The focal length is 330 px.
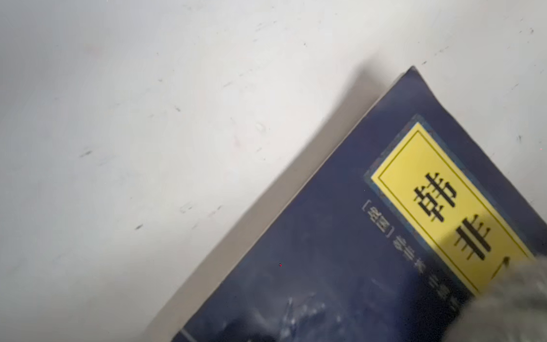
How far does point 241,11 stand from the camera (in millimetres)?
131

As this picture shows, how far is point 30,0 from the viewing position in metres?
0.11

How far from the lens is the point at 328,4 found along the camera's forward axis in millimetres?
147

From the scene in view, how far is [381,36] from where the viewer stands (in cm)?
15.2

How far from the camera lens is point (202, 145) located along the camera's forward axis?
0.373 ft

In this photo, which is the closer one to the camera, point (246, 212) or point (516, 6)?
point (246, 212)

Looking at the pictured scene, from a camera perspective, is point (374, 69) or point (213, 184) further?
point (374, 69)

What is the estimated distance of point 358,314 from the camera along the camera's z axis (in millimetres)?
105

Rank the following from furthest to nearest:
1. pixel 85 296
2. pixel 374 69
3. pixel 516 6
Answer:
pixel 516 6 > pixel 374 69 > pixel 85 296

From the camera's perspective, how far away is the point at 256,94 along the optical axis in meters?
0.12

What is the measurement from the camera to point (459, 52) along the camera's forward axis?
16.9cm

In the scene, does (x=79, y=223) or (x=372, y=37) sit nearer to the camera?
(x=79, y=223)

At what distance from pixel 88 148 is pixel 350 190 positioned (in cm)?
8.6

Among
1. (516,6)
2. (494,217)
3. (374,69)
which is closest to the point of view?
(494,217)

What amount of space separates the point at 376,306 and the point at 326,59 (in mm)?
93

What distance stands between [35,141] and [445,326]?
0.14 metres

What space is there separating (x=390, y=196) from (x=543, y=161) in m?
0.11

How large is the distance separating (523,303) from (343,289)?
5.9 centimetres

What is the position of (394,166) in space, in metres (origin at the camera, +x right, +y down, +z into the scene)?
(0.045, -0.001, 0.120)

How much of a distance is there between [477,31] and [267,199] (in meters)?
0.15

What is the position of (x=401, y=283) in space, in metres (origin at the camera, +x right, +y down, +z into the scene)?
(0.045, 0.037, 0.111)

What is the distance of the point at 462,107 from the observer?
0.523 ft

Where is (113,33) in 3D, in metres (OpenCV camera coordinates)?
(-0.054, -0.043, 0.115)
